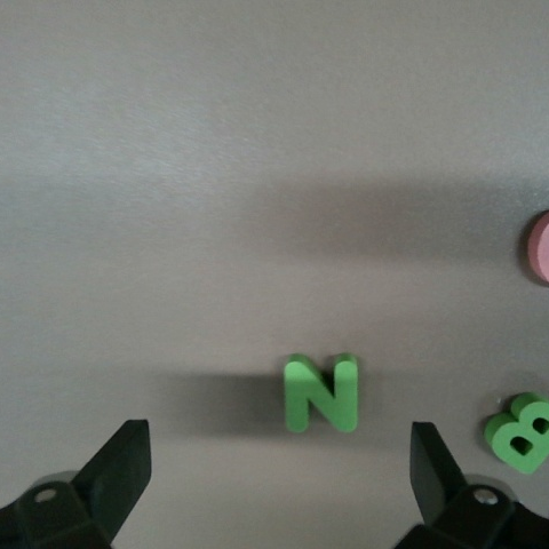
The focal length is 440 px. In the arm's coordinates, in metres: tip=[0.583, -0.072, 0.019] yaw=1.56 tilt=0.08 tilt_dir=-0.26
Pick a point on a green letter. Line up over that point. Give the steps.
Green letter: at (305, 388)
Spot straight below the gripper: (284, 419)
Gap right in the image ≈ 0.010 m
Gap up in the image ≈ 0.014 m
Image right, in the arm's axes = (cos(yaw), sin(yaw)) = (cos(1.56), sin(1.56)) = (0.011, 1.000)
Image up, in the arm's axes = (-sin(yaw), cos(yaw)) = (-1.000, 0.011)
Move = gap right × image right + gap up × image up = 0.010 × (0.011, 1.000) + 0.014 × (-1.000, 0.011) = (-0.014, 0.010) m
New position = tip + move = (0.583, -0.072) + (-0.014, 0.010) = (0.569, -0.062) m
Length of the move = √((-0.014)² + 0.010²) = 0.017 m
Lined up before the move (within 0.02 m)? 0.017 < 0.02, so yes
